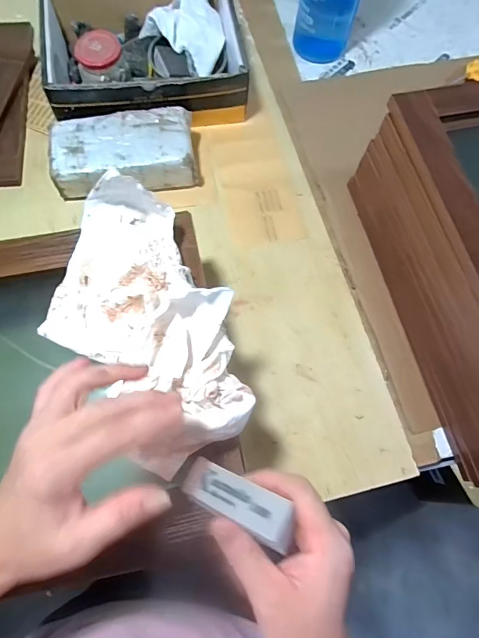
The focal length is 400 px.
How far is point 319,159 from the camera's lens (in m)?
0.701

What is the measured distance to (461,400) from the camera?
495 millimetres

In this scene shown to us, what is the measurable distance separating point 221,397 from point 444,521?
1.281 meters

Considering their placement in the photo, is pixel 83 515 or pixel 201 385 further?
pixel 201 385

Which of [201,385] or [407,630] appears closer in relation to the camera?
[201,385]

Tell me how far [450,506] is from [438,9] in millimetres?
1341

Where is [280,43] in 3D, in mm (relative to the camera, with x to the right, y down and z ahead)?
(78, -530, 803)

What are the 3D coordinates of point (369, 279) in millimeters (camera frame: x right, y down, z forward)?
(195, -57, 611)

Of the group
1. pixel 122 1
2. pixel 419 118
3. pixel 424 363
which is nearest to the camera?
pixel 419 118

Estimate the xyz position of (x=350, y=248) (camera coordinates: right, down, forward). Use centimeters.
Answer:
(17.1, -10.8, 63.4)

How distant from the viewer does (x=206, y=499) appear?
244mm

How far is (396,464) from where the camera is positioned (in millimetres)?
497

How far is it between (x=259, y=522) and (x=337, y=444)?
0.987ft

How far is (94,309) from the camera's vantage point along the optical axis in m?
0.385

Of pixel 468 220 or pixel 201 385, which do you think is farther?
pixel 468 220

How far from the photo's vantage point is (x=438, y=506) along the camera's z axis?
4.222 feet

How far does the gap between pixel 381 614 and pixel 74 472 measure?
1.383 meters

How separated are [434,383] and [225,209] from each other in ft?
1.300

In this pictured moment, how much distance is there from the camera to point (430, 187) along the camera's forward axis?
0.480m

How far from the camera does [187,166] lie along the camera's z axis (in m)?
0.603

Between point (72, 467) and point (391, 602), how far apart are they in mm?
1395

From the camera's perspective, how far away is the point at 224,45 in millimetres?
675

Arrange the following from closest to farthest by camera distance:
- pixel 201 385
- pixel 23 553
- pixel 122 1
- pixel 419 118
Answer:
pixel 23 553, pixel 201 385, pixel 419 118, pixel 122 1
